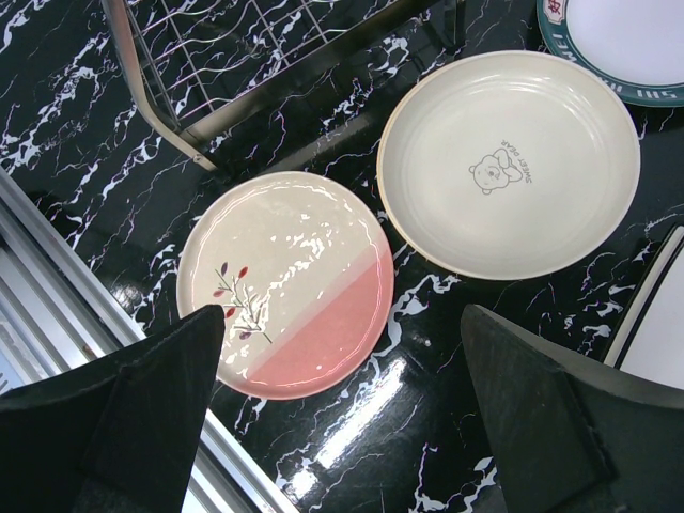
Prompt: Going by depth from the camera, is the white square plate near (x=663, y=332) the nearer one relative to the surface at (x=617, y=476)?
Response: no

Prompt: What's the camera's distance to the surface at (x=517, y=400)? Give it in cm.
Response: 10.1cm

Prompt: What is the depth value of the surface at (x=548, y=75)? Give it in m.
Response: 0.348m

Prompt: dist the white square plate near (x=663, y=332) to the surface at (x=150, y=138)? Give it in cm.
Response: 50.7cm

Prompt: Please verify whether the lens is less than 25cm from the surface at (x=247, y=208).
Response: no

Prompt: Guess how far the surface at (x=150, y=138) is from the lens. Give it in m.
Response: 0.456m

